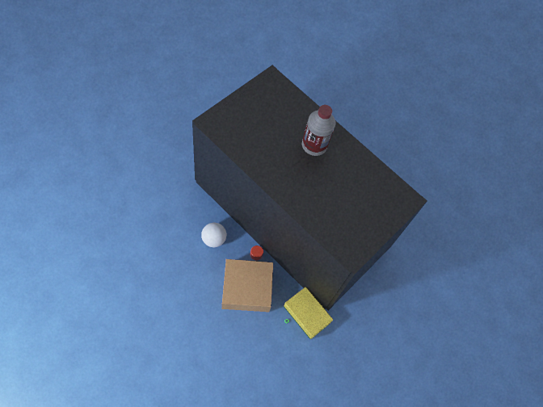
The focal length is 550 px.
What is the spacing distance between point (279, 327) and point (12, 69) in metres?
1.110

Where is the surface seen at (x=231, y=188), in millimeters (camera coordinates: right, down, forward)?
(-102, -38, 1407)

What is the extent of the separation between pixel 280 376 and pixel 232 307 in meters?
0.212

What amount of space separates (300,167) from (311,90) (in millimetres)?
559

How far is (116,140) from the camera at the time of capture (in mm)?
1621

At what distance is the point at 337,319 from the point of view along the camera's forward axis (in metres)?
1.449

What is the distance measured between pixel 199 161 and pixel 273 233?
0.276 meters

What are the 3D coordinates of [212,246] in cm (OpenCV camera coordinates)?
(-15.6, 11.5, 147.2)

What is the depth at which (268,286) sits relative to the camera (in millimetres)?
1417

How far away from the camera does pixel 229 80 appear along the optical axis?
5.775 feet

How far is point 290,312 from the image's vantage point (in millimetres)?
1428

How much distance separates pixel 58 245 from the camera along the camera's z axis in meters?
1.465

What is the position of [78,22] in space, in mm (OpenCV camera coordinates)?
(-618, -583, 1799)

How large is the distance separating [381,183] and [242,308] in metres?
0.476

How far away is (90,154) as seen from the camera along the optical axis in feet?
5.221

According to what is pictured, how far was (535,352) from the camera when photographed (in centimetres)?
146.2

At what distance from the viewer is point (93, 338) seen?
1.368 m

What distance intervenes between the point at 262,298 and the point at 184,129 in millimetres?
582
